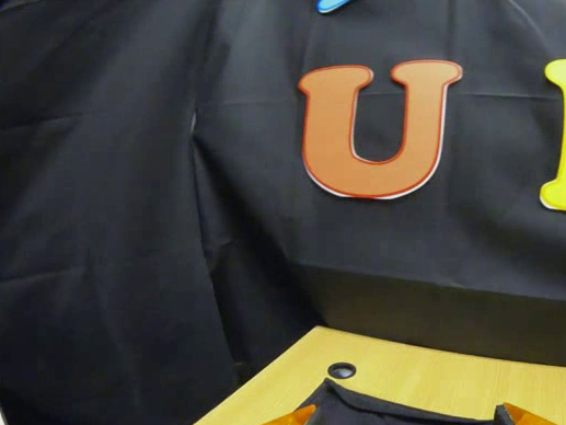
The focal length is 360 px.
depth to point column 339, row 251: 65 cm
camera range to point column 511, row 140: 45 cm
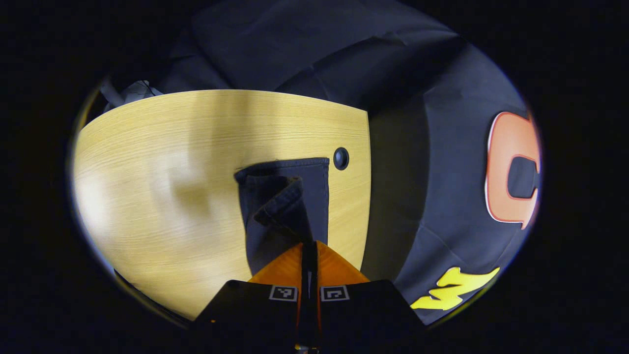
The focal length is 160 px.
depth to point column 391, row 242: 40 cm
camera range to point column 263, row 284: 7 cm
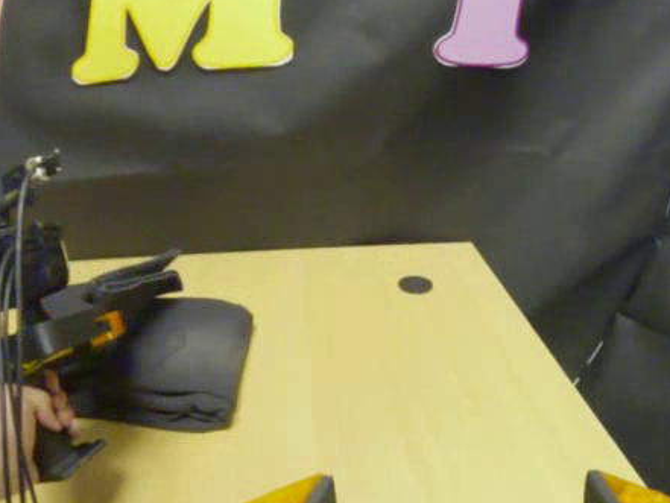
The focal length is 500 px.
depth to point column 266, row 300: 73 cm
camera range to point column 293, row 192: 80 cm
